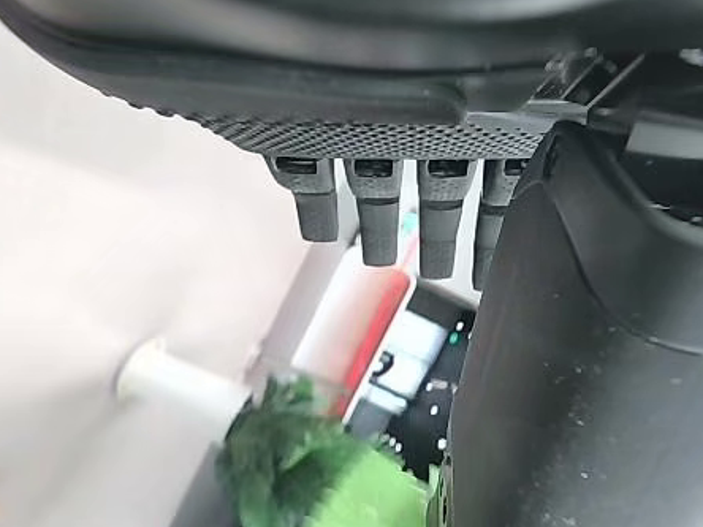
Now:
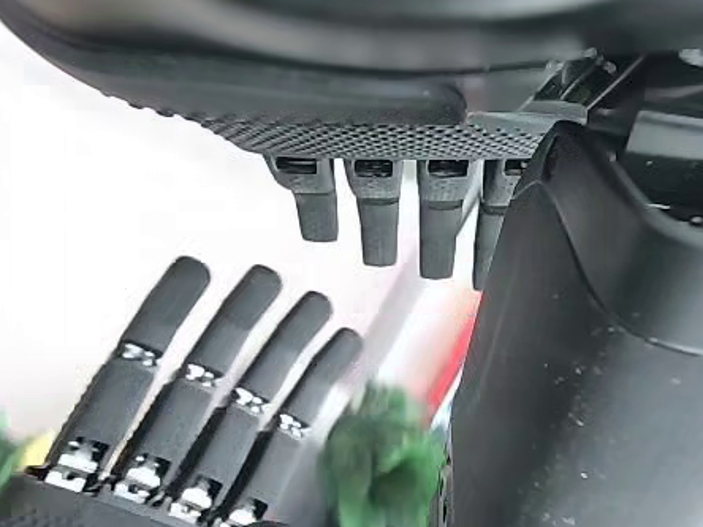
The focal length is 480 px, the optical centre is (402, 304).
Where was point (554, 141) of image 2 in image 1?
on the gripper
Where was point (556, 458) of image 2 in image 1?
on the gripper
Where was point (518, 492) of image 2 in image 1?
on the gripper
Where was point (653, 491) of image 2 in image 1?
on the gripper
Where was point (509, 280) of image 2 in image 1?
on the gripper
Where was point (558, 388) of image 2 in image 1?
on the gripper
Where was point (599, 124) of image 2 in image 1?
on the gripper
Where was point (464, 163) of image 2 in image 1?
on the gripper
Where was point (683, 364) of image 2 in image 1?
on the gripper
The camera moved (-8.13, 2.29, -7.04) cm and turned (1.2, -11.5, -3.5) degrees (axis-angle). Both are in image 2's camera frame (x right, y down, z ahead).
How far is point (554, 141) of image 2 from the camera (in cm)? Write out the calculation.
Match in image 1: it moves with the camera, so can't triangulate
Estimated depth ~ 6.5 cm
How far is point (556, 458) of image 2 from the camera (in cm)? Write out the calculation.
Match in image 1: it moves with the camera, so can't triangulate
Estimated depth ~ 6.3 cm
